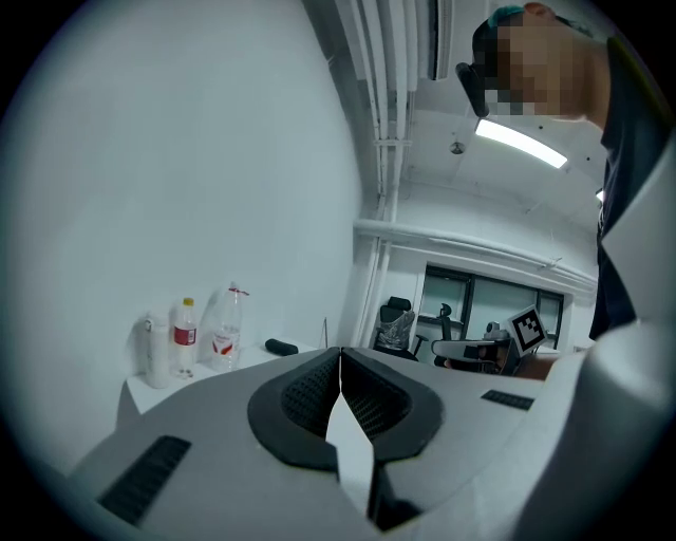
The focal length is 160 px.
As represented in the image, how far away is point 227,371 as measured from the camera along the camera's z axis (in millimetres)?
427

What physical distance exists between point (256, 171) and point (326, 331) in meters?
1.621

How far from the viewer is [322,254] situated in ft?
4.348

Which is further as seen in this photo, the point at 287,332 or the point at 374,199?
the point at 374,199

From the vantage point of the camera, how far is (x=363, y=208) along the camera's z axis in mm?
2459

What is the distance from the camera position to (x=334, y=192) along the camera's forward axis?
51.44 inches

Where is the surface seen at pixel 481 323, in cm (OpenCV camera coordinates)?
(245.1, 94.0, 214.5)

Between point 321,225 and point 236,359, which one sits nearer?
point 236,359

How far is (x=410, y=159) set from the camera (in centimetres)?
216.5

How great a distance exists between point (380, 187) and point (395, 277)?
4.556 ft

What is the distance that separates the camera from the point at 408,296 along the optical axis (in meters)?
2.272

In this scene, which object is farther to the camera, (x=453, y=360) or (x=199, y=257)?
(x=199, y=257)

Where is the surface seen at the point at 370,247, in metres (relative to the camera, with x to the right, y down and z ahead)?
(0.485, -0.347, 2.474)

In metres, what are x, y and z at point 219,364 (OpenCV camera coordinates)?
(-0.399, 0.313, 0.408)

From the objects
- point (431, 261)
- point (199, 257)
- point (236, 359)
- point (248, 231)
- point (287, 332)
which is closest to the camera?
point (199, 257)

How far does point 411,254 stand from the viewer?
235.0cm

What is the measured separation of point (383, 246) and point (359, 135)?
1.591 metres

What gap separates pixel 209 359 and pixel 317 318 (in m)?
1.054

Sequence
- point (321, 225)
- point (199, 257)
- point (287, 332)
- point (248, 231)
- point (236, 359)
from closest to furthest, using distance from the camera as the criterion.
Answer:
point (199, 257)
point (236, 359)
point (248, 231)
point (287, 332)
point (321, 225)

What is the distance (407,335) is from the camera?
208.7cm

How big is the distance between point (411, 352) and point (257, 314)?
7.730 ft

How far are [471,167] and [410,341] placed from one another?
2.918m

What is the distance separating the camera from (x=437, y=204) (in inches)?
87.50
